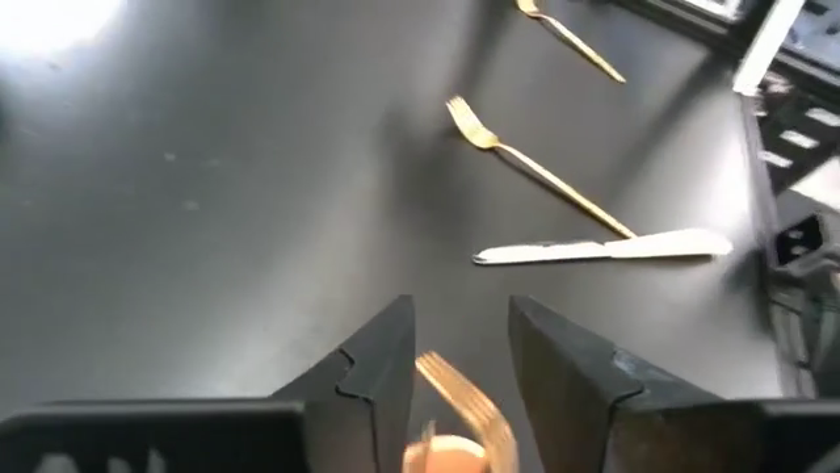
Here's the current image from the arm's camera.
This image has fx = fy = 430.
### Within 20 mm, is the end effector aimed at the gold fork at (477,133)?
no

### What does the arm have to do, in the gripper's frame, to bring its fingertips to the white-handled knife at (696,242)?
right 207 mm, then down 61 mm, then forward 222 mm

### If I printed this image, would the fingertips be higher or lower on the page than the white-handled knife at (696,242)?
lower

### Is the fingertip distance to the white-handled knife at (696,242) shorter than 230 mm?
no

